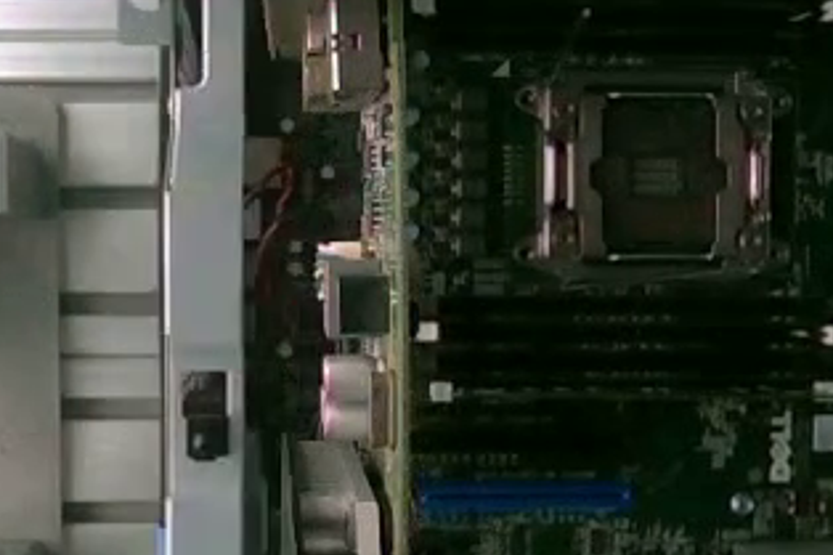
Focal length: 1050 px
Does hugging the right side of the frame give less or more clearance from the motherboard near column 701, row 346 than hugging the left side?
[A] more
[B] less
B

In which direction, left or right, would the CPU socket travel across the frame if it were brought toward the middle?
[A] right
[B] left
B

